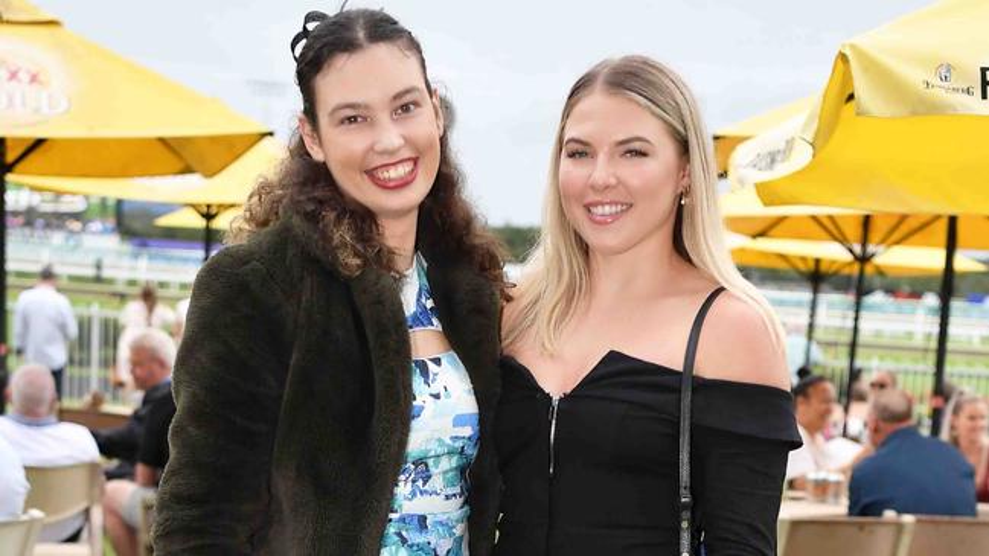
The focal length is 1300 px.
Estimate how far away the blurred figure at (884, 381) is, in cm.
1014.8
